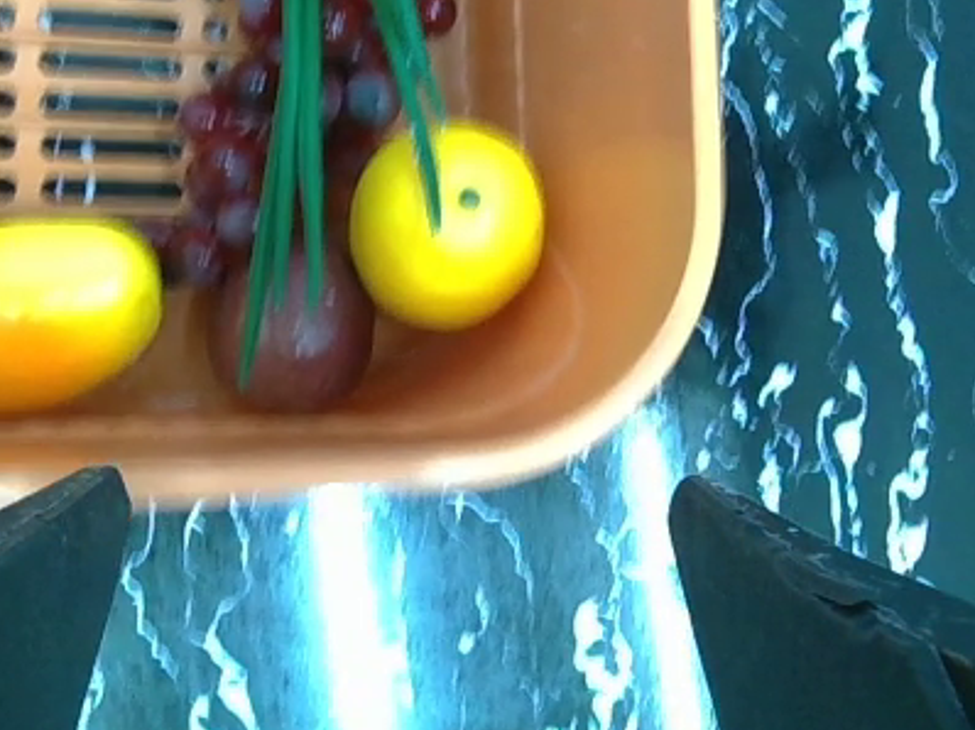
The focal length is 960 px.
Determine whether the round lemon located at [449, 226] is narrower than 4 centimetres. no
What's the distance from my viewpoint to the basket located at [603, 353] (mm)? 262 millimetres
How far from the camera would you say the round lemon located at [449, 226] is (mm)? 283 millimetres
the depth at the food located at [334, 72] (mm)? 326 millimetres
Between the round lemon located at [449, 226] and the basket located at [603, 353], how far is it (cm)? 6.0 centimetres
